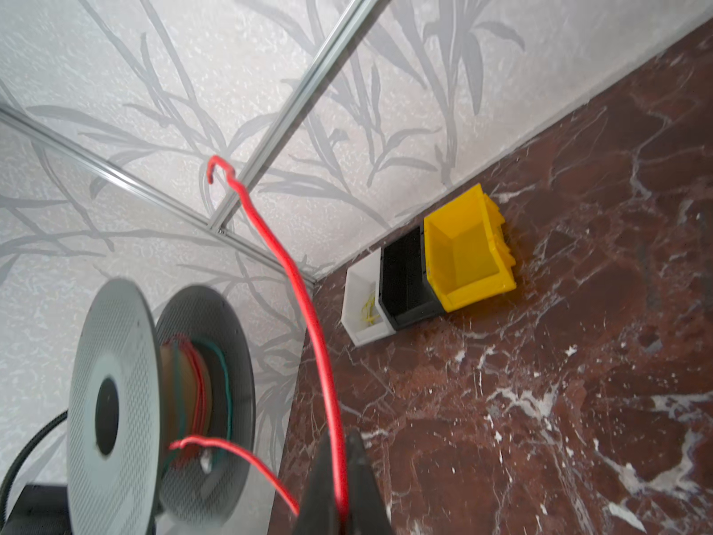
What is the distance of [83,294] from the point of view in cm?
67.5

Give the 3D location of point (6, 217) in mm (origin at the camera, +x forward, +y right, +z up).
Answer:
(630, -792, 107)

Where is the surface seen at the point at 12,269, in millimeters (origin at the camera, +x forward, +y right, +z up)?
(607, -750, -2)

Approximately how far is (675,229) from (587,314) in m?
0.128

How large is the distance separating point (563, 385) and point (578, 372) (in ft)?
0.076

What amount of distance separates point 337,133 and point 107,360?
59.7 cm

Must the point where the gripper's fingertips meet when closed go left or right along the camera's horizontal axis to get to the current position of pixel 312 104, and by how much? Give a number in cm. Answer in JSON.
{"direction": "left", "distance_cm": 8.9}

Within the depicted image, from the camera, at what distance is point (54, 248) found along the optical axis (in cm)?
66.9

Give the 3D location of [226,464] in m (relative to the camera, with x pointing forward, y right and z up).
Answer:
(0.229, -0.102, -0.145)

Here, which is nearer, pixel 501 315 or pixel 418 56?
pixel 501 315

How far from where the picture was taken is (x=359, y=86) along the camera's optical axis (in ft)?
1.977

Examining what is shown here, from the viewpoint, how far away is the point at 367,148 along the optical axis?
705mm

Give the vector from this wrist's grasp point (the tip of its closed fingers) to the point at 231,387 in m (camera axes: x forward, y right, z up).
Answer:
(0.144, -0.095, -0.040)

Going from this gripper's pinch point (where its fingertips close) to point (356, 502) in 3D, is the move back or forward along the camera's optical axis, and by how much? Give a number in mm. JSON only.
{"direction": "back", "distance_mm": 29}

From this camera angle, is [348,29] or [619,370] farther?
[348,29]

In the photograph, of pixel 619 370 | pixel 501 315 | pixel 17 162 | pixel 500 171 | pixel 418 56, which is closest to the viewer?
pixel 619 370

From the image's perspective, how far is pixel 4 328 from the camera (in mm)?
568

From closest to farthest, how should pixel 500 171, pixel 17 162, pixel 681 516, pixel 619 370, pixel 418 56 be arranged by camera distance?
pixel 681 516 → pixel 619 370 → pixel 418 56 → pixel 500 171 → pixel 17 162

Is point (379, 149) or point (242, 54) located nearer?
point (242, 54)

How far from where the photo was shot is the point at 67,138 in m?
0.741

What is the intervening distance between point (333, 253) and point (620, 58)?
76.0 cm

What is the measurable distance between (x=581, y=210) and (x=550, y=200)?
0.054 metres

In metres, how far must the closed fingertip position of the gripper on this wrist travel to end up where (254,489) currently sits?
0.880

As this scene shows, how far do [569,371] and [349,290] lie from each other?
1.490 feet

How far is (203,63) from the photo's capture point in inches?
23.08

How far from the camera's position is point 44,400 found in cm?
57.3

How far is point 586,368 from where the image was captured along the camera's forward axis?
1.263ft
